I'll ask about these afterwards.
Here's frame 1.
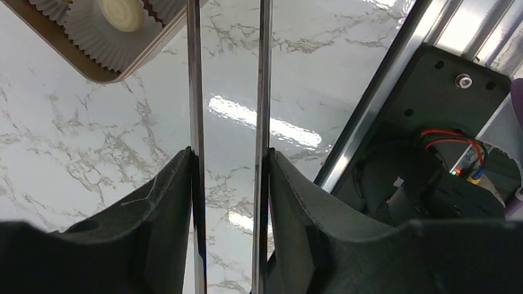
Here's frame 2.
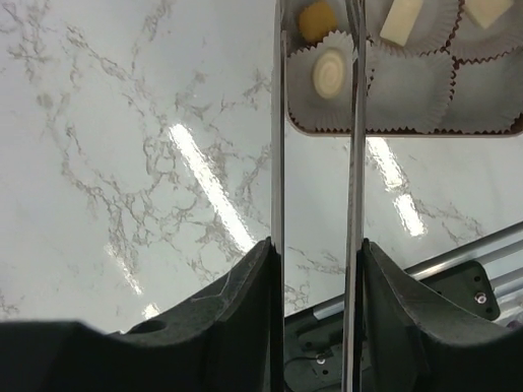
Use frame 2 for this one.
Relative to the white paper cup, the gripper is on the left.
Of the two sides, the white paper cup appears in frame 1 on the left.
